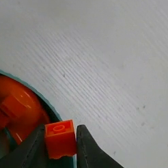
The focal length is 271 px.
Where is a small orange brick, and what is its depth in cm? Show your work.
Position in the image: (60, 141)
Edge pixels: (57, 122), (63, 156)
Span in the image = √((63 - 57)² + (156 - 122)²) = 35 px
Real span ≈ 1.9 cm
Distance = focal length × real span / span in the image = 271 × 1.9 / 35 = 14.7 cm
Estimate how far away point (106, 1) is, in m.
0.27
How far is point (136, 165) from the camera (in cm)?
30.0
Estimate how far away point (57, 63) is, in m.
0.27
